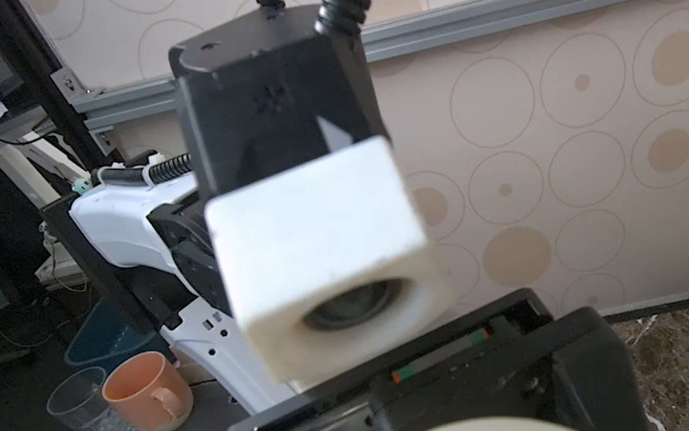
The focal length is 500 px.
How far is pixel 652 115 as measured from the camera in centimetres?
58.4

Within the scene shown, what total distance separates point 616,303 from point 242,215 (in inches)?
31.76

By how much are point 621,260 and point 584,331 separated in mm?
671

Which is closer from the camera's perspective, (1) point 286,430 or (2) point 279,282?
(2) point 279,282

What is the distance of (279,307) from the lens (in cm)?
7.1

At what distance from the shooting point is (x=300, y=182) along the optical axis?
0.259 feet

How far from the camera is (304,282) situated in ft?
0.236

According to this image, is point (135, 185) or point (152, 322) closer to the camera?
point (135, 185)

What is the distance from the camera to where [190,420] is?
825 mm

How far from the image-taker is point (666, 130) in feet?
1.937

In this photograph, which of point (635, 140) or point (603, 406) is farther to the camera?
point (635, 140)

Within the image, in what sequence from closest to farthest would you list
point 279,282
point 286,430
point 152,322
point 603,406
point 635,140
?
1. point 279,282
2. point 603,406
3. point 286,430
4. point 152,322
5. point 635,140

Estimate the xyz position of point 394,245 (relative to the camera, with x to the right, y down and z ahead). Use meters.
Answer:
(0.007, 0.004, 0.071)

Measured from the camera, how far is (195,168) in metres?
0.087

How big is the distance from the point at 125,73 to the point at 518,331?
62.3 centimetres

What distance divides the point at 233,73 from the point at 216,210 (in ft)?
0.077

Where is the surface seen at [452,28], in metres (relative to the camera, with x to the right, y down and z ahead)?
(0.121, -0.185, 0.557)

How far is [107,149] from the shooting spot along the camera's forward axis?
2.285ft

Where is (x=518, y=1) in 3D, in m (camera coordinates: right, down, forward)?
(0.186, -0.209, 0.532)

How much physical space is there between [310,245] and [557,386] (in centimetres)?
8.5

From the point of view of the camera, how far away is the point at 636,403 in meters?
0.107

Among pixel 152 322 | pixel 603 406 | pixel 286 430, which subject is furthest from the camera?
pixel 152 322

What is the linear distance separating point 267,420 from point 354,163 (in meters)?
0.089
